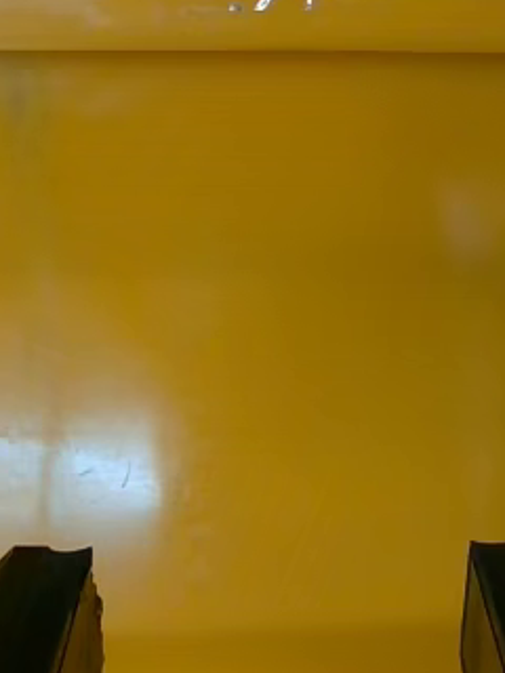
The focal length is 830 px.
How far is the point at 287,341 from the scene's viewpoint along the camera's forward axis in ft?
0.897

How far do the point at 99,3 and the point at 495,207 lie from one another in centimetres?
14.4

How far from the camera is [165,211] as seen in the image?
9.83 inches

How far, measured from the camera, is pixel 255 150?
240mm

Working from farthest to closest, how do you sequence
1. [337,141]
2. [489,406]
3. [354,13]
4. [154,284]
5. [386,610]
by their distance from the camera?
[386,610]
[489,406]
[154,284]
[337,141]
[354,13]

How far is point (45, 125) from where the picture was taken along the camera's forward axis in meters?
0.235

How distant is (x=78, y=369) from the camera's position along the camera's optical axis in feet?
0.909

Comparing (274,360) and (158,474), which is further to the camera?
(158,474)

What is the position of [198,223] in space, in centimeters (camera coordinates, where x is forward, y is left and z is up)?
(25.2, 1.6, 3.4)

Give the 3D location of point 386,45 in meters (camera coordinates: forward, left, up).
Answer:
(0.162, -0.027, 0.060)

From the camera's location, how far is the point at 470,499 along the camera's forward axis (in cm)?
30.8

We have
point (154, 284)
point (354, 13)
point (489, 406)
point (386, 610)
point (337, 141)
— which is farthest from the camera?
point (386, 610)

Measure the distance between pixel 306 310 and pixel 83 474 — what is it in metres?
0.097

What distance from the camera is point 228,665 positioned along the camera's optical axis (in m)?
0.344

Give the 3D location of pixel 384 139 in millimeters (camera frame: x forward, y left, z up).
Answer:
(239, -39, 58)

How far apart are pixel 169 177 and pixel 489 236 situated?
3.99 inches

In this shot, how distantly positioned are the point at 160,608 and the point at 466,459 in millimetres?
125

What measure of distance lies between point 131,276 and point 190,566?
0.385 feet

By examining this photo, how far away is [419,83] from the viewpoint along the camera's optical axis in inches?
9.09

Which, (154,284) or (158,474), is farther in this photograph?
(158,474)

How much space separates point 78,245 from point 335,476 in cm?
12.1

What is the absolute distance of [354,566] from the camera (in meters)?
0.321

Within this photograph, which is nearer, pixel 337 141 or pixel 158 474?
pixel 337 141
